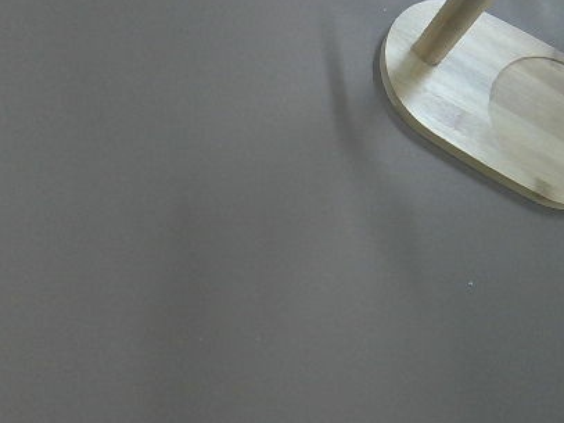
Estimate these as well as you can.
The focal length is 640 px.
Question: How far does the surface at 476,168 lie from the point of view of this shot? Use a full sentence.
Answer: The surface at 476,168 lies at roughly 18.5 inches from the camera.

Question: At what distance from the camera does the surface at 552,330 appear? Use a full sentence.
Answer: The surface at 552,330 is at a depth of 17.3 inches.

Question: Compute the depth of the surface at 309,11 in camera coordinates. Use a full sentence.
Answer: From the viewpoint of this photo, the surface at 309,11 is 19.0 inches away.

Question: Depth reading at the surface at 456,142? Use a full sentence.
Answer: Measured from the camera, the surface at 456,142 is 18.3 inches away.

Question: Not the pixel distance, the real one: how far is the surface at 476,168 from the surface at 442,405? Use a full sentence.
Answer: The distance from the surface at 476,168 to the surface at 442,405 is 6.9 inches.

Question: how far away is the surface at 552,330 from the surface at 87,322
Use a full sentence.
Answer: The surface at 552,330 lies at a distance from the surface at 87,322 of about 12.1 inches.

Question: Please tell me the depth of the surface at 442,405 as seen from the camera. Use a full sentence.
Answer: In camera coordinates, the surface at 442,405 has a depth of 15.8 inches.

